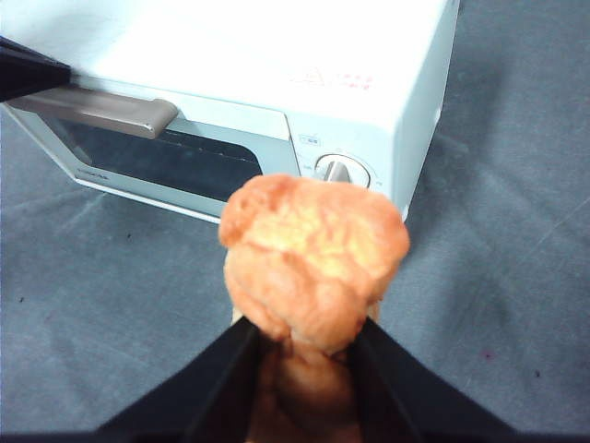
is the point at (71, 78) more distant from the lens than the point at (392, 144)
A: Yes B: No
A
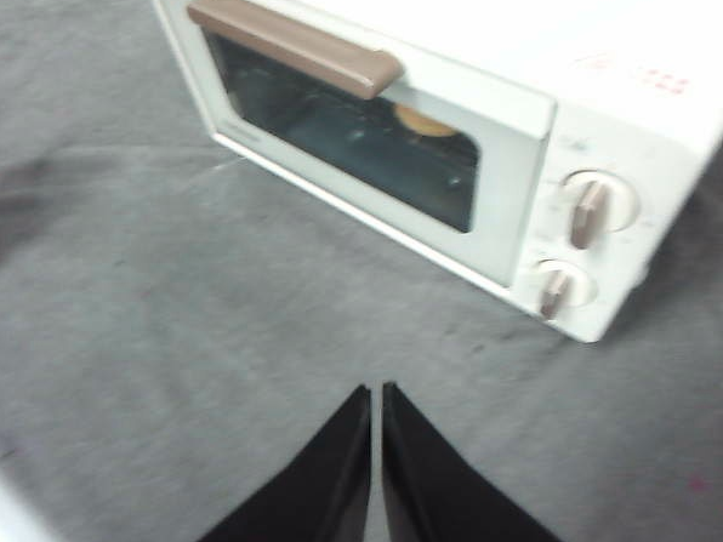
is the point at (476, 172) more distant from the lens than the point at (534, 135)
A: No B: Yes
B
